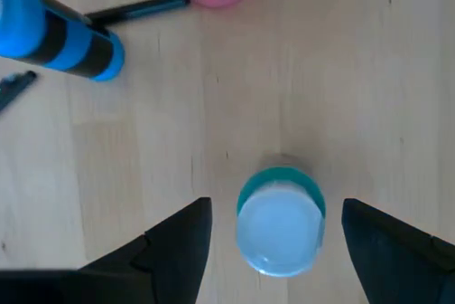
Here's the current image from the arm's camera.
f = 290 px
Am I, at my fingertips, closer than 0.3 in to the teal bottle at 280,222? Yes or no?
No
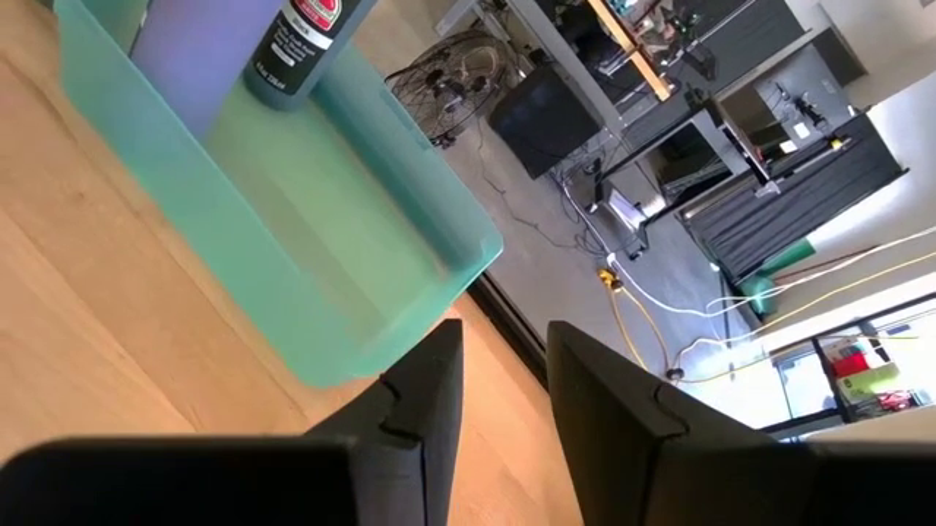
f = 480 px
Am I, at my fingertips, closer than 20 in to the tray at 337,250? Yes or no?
Yes
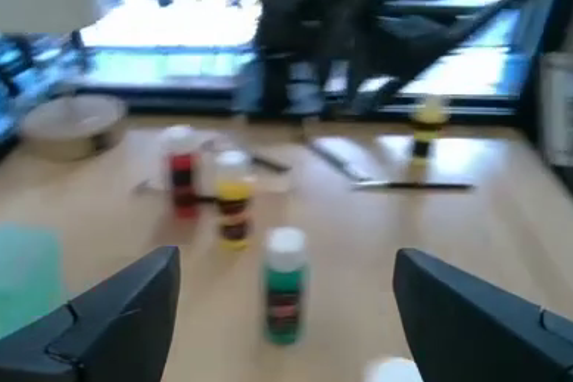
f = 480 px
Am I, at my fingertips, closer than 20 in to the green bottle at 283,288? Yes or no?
Yes
